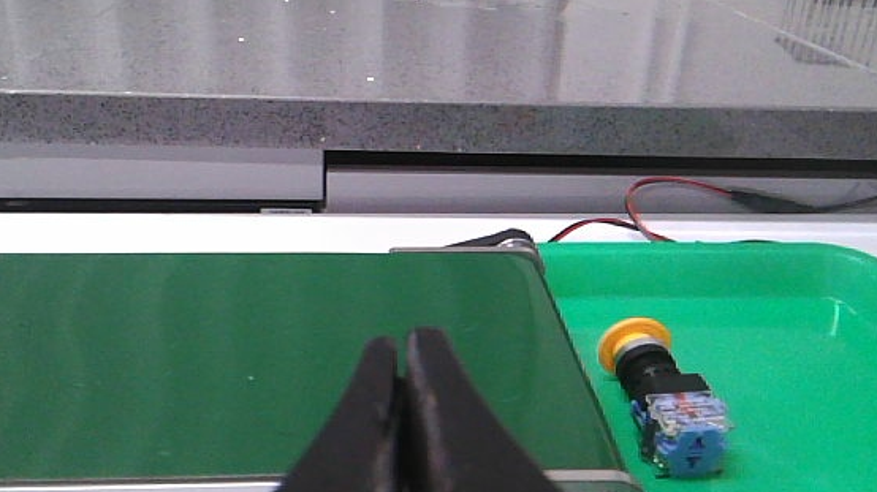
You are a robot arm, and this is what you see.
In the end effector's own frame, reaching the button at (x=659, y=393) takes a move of 11.4 cm right, 14.3 cm down and 20.1 cm forward.
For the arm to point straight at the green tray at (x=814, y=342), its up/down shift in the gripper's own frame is 17.1 cm down.
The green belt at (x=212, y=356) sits 21.5 cm from the gripper's fingertips.
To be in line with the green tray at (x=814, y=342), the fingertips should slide 23.1 cm right.
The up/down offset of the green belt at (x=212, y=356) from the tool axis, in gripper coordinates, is 10.5 cm down.
